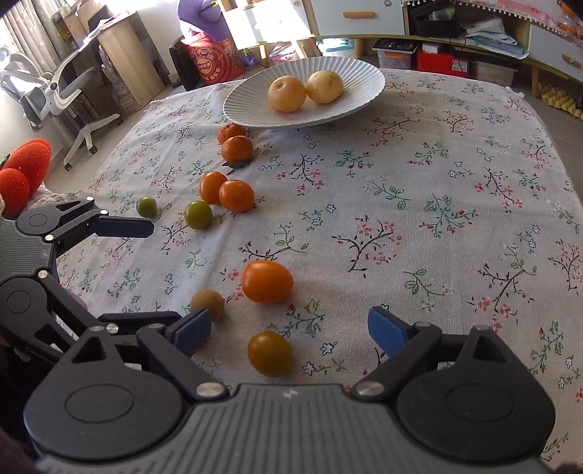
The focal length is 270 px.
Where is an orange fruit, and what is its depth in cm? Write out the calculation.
Pixel: (235, 194)
Opposite edges: (236, 179), (236, 212)
Size in the image = 212 - 179 = 33 px
Real size ≈ 3.1 cm
Depth = focal length × real size / size in the image = 270 × 3.1 / 33 = 25.4 cm
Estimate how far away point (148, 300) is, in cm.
23.8
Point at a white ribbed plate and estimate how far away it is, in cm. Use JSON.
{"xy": [247, 107], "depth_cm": 32.3}
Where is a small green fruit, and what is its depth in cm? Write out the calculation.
Pixel: (197, 213)
Opposite edges: (198, 200), (198, 229)
Size in the image = 229 - 200 = 29 px
Real size ≈ 2.9 cm
Depth = focal length × real size / size in the image = 270 × 2.9 / 29 = 27.0 cm
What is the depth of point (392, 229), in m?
0.209
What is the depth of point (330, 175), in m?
0.258
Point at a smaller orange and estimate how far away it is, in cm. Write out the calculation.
Pixel: (209, 186)
Opposite edges: (206, 202), (216, 171)
Size in the image = √((216 - 206)² + (202 - 171)²) = 33 px
Real size ≈ 3.4 cm
Depth = focal length × real size / size in the image = 270 × 3.4 / 33 = 27.8 cm
